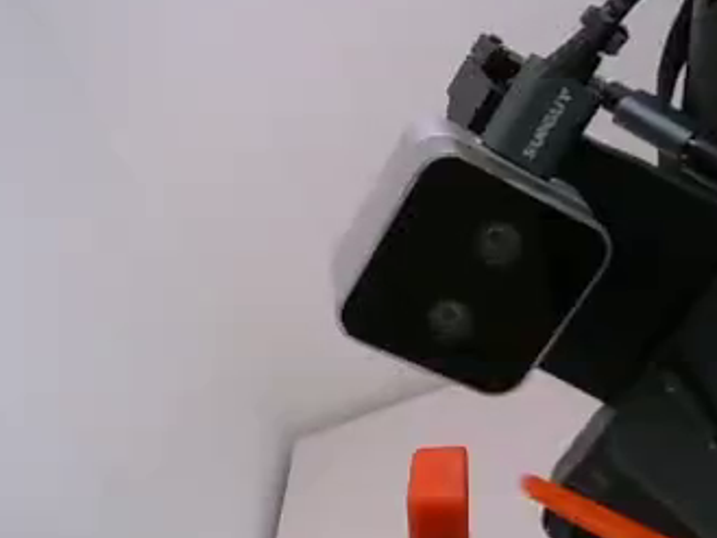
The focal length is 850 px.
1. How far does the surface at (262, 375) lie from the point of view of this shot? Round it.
103 cm
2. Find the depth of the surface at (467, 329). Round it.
16 cm
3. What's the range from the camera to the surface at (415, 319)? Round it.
16 cm
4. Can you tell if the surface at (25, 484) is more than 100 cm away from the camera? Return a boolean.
false
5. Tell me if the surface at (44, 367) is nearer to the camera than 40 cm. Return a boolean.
false
